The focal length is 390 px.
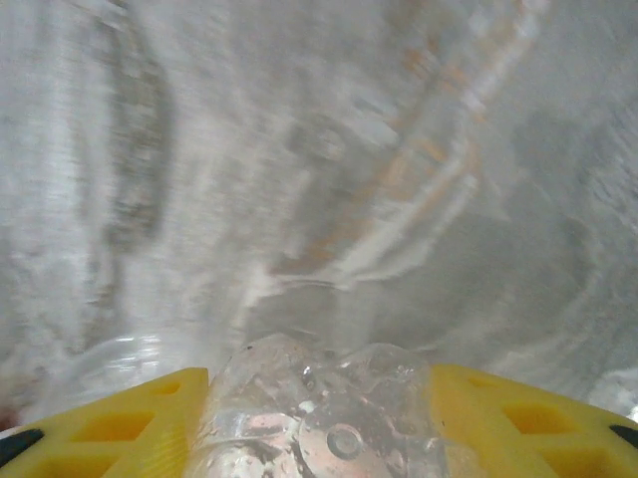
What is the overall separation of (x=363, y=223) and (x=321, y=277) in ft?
0.09

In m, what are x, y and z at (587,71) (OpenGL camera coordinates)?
(0.062, 0.039, -0.090)

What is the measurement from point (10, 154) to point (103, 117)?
108mm

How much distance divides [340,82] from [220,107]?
5.2 cm

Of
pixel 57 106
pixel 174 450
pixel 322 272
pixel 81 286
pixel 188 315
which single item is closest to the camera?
pixel 174 450

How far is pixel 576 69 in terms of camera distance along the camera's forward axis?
0.09 m

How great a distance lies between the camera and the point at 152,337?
0.664 ft

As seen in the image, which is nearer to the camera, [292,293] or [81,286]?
[292,293]

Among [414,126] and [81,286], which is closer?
[414,126]

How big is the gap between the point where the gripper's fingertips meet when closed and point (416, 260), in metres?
0.05

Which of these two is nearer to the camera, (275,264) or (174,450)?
(174,450)

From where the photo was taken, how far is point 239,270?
159mm

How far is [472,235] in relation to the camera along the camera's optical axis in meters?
0.11

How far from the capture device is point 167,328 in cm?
19.3

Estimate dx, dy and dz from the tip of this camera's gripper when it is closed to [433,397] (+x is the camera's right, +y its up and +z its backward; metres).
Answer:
(0.026, -0.003, 0.000)

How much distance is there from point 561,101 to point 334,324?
9.6cm

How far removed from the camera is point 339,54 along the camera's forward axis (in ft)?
0.40

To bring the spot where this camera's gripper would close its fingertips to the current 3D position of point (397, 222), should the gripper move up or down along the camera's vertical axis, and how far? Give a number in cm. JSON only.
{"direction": "up", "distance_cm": 4.1}

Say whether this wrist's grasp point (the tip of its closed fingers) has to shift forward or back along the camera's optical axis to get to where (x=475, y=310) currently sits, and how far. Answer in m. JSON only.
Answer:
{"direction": "forward", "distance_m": 0.020}

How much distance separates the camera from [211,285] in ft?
0.56

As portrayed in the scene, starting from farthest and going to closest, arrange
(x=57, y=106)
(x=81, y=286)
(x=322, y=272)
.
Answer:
(x=81, y=286) > (x=57, y=106) > (x=322, y=272)

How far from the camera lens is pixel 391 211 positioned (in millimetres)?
121

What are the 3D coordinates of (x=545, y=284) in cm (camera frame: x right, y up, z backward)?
(6.0, -1.2, -10.3)

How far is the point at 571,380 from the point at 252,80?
0.14 m

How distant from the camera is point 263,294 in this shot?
155 millimetres

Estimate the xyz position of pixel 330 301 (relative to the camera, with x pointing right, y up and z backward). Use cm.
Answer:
(0.4, -2.2, -13.9)

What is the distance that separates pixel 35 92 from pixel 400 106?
0.701 ft
